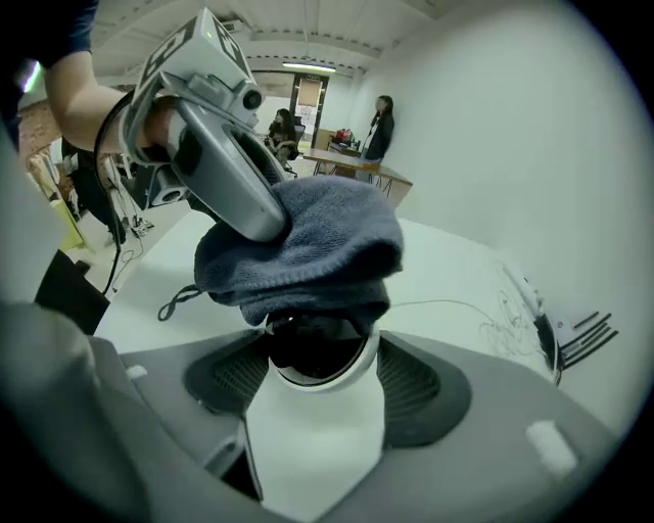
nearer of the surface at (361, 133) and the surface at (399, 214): the surface at (399, 214)
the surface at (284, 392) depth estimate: 116 mm
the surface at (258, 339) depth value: 70 mm
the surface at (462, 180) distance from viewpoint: 738 mm
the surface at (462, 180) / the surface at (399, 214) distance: 699 mm
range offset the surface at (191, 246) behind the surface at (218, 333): 73 mm
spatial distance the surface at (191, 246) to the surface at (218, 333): 166 mm
